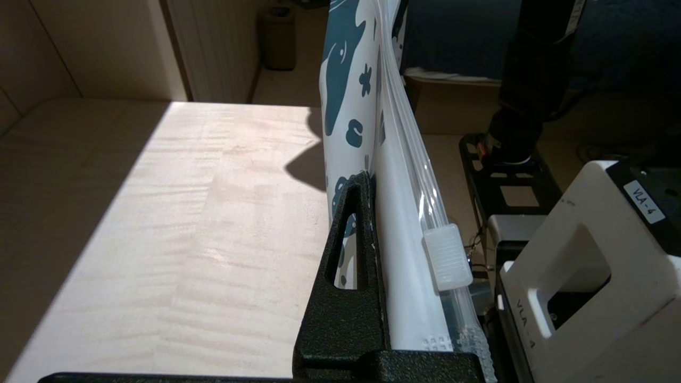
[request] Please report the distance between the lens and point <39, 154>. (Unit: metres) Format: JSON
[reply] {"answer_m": 0.343}
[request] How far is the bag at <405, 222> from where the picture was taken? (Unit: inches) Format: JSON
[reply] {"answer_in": 3.0}
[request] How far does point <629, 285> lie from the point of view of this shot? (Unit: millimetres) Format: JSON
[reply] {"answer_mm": 270}
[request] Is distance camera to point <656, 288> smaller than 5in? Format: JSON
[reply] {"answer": false}
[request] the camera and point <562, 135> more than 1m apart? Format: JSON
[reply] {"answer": true}
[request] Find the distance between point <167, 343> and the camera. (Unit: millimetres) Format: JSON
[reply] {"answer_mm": 226}
